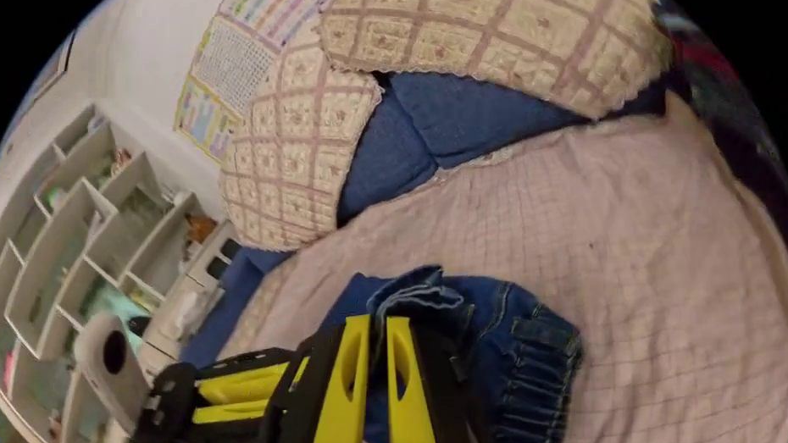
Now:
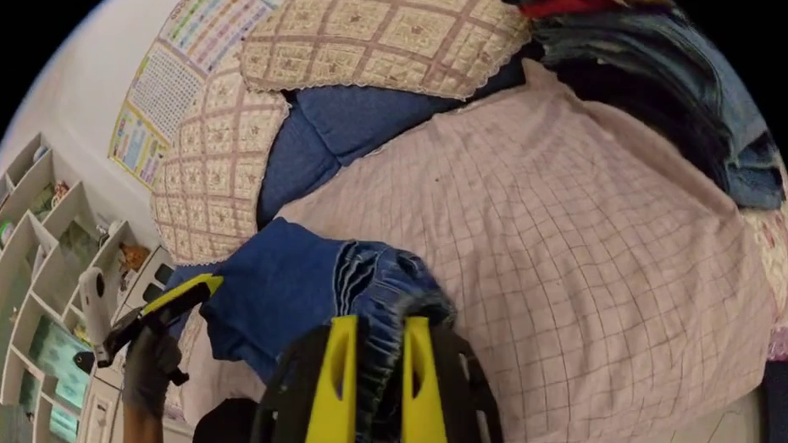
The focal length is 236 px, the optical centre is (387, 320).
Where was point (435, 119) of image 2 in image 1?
[568, 140]
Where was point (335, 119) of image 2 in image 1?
[440, 114]
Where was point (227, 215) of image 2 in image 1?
[303, 206]
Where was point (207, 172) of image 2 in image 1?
[282, 156]
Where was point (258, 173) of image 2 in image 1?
[343, 165]
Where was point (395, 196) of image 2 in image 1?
[530, 244]
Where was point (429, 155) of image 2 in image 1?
[568, 193]
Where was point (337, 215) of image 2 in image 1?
[446, 244]
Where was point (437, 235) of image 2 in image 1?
[594, 342]
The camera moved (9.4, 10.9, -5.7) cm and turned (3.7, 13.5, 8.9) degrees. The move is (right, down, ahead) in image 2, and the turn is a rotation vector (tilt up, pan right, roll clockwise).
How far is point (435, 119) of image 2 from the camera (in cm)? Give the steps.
Match in image 1: (568, 140)
Lens distortion: too large to triangulate
Depth by eye ≈ 43.3 cm
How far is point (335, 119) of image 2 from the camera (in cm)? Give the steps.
Match in image 1: (440, 114)
Lens distortion: too large to triangulate
Depth by eye ≈ 53.2 cm
